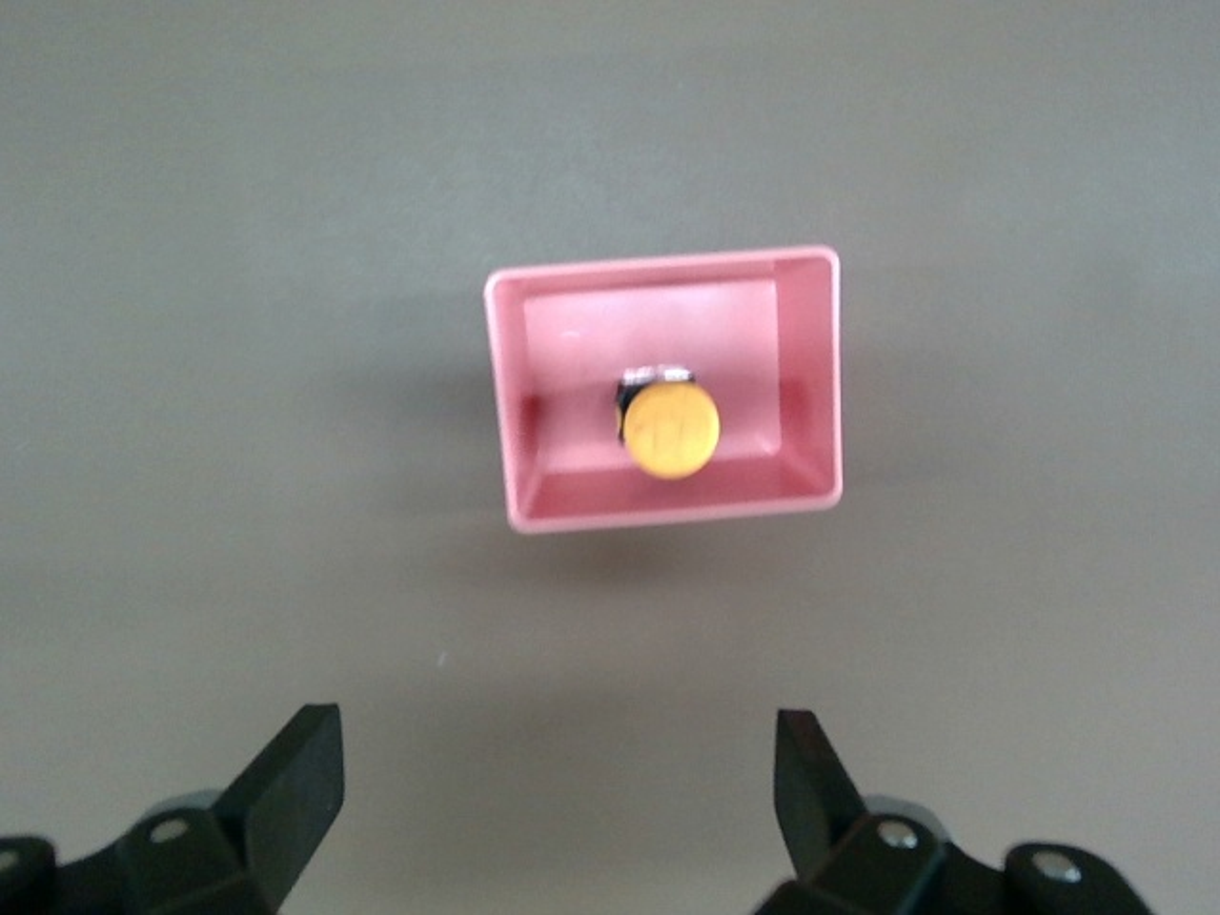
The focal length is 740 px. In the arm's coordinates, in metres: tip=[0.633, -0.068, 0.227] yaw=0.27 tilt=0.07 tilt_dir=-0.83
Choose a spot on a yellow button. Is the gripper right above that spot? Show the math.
Yellow button: pixel (668, 431)
Where the gripper would land: (574, 534)
Error right in the image ≈ 0.039 m
Error up in the image ≈ 0.046 m
Image right, in the arm's axes = (cos(yaw), sin(yaw)) = (cos(0.27), sin(0.27)) = (0.964, 0.267)
Image up, in the arm's axes = (-sin(yaw), cos(yaw)) = (-0.267, 0.964)
Move = error right * image right + error up * image up = 0.039 * (0.964, 0.267) + 0.046 * (-0.267, 0.964) = (0.025, 0.055) m
Goal = tip + move = (0.633, -0.068) + (0.025, 0.055) = (0.658, -0.013) m
Distance to move = sqrt(0.025^2 + 0.055^2) = 0.060 m
Lined up (within 0.02 m)? 0.060 >= 0.02, so no
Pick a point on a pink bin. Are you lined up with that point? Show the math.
Pink bin: pixel (660, 265)
Where the gripper would land: (574, 534)
Error right in the image ≈ 0.038 m
Error up in the image ≈ 0.112 m
Image right, in the arm's axes = (cos(yaw), sin(yaw)) = (cos(0.27), sin(0.27)) = (0.964, 0.267)
Image up, in the arm's axes = (-sin(yaw), cos(yaw)) = (-0.267, 0.964)
Move = error right * image right + error up * image up = 0.038 * (0.964, 0.267) + 0.112 * (-0.267, 0.964) = (0.007, 0.118) m
Goal = tip + move = (0.633, -0.068) + (0.007, 0.118) = (0.640, 0.050) m
Distance to move = sqrt(0.007^2 + 0.118^2) = 0.118 m
Lined up (within 0.02 m)? 0.118 >= 0.02, so no
